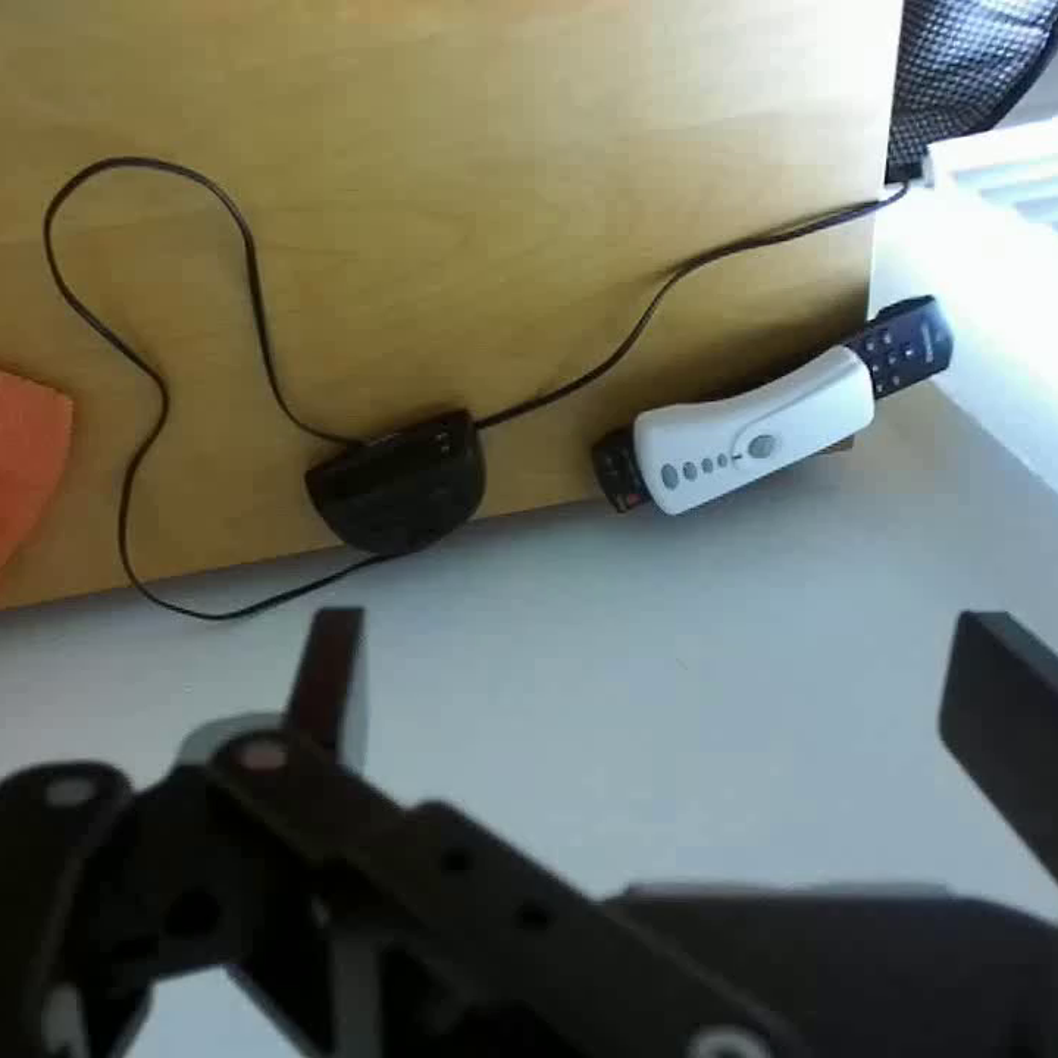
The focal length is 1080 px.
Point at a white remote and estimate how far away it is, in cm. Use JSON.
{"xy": [711, 445], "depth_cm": 61.0}
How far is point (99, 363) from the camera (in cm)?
57.5
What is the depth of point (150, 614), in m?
0.67
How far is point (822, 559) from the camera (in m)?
0.64
